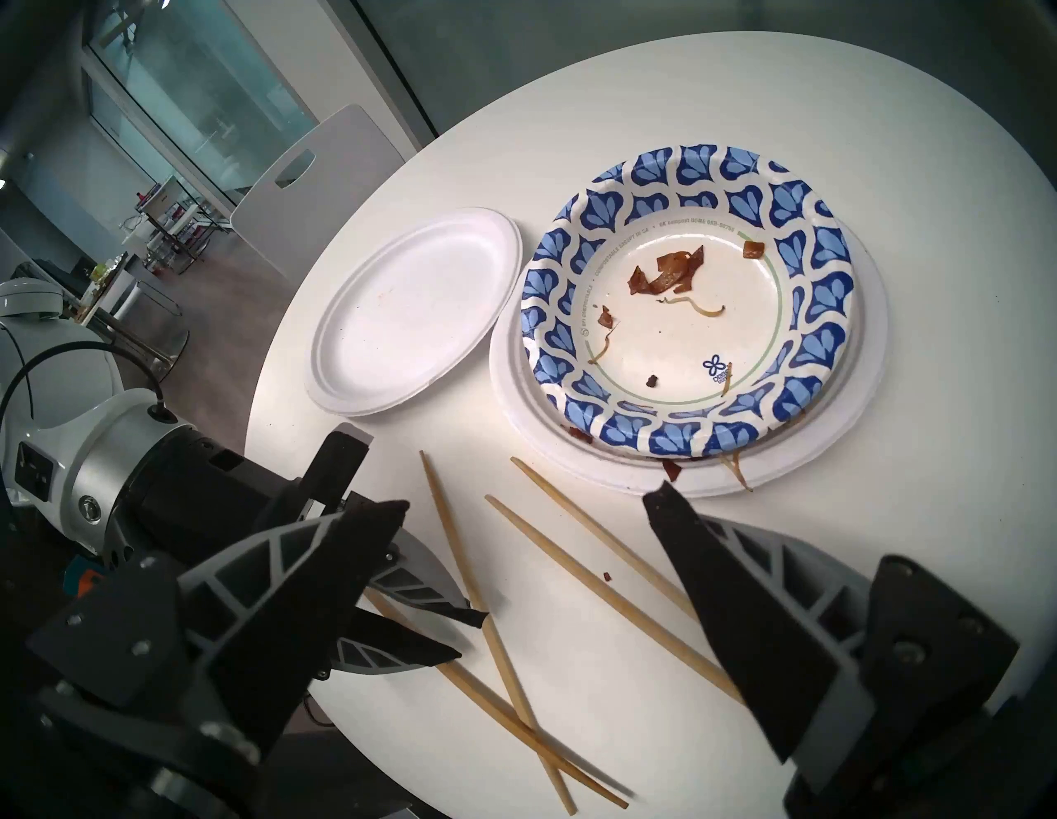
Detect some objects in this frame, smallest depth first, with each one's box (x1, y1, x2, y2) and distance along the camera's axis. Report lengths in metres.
1. wooden chopstick: [485, 495, 744, 704], 0.168 m
2. white plate: [490, 224, 889, 498], 0.184 m
3. wooden chopstick: [419, 450, 577, 816], 0.194 m
4. wooden chopstick: [364, 588, 628, 809], 0.197 m
5. wooden chopstick: [510, 457, 698, 622], 0.199 m
6. brown food scrap: [649, 251, 691, 294], 0.249 m
7. blue patterned paper plate: [521, 144, 855, 457], 0.251 m
8. brown food scrap: [628, 266, 651, 295], 0.260 m
9. white plate: [306, 208, 522, 417], 0.399 m
10. white plastic chair: [230, 104, 403, 284], 0.894 m

